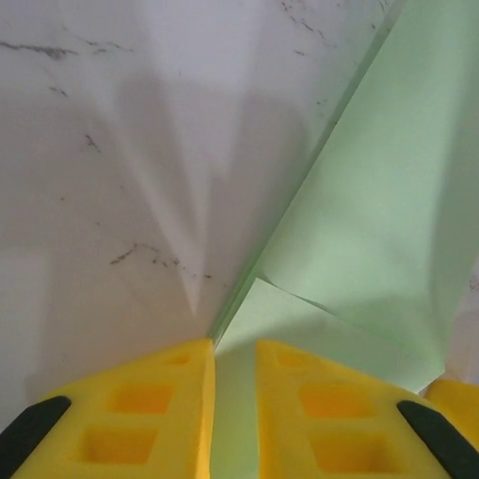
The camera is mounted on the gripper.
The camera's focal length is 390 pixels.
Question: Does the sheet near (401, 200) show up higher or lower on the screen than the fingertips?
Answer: The sheet near (401, 200) is higher in the photo.

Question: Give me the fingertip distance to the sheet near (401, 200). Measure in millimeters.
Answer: 78 millimeters, roughly.

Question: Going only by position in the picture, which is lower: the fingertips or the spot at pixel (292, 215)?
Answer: In the picture, the fingertips appear lower than the spot at pixel (292, 215).

